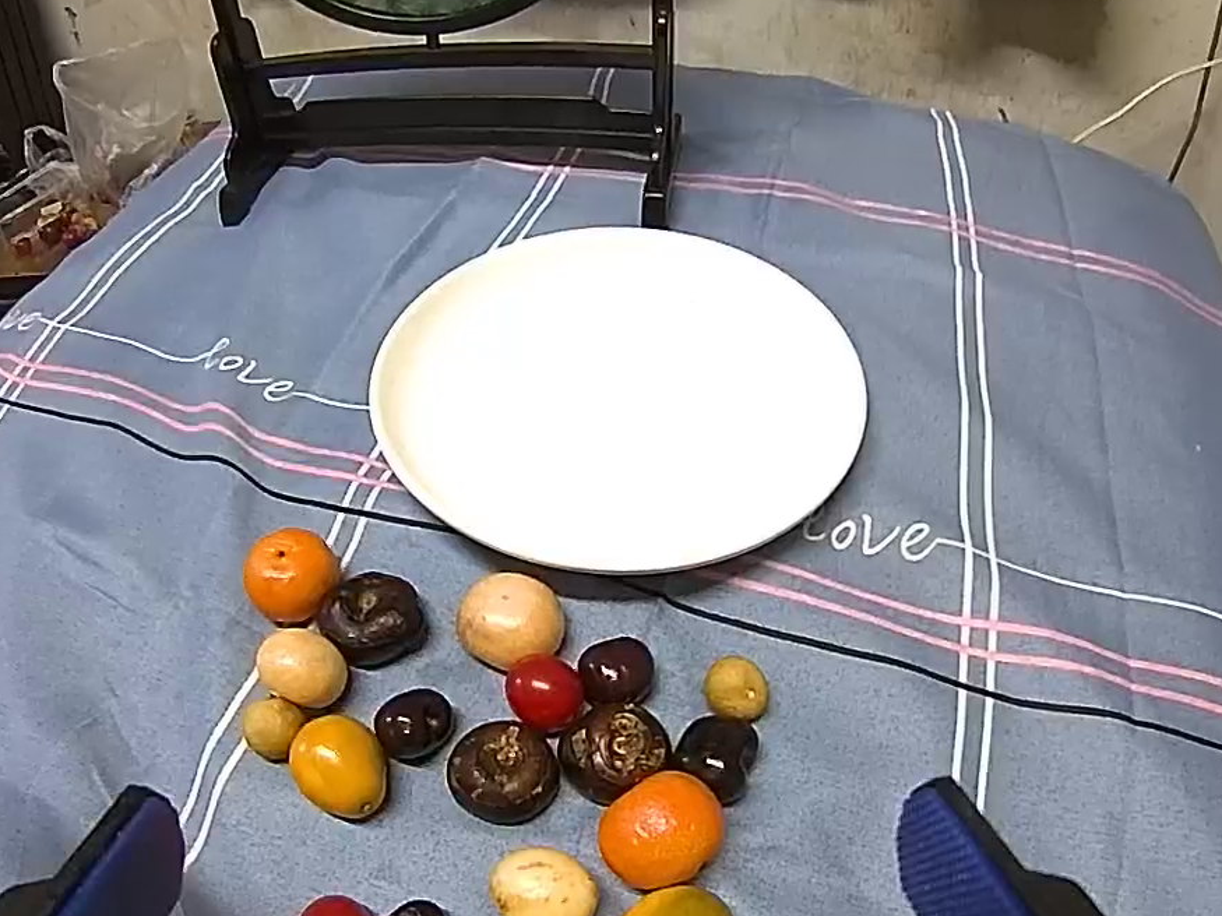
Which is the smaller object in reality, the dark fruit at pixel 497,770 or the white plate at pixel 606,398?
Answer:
the dark fruit
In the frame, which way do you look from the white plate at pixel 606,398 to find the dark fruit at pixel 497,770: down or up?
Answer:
down
